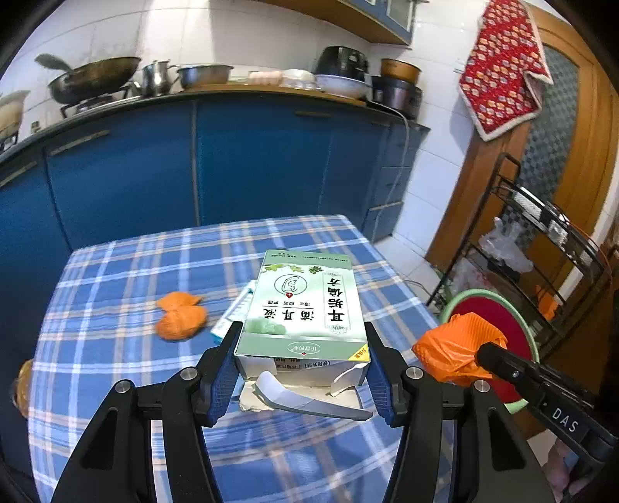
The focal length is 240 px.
### Of the orange bag at (445, 350) and the green-and-white carton at (304, 331), which has the smaller depth?
green-and-white carton

### I'm curious how wide the green-and-white carton at (304, 331) is. Answer in centimeters.
5.4

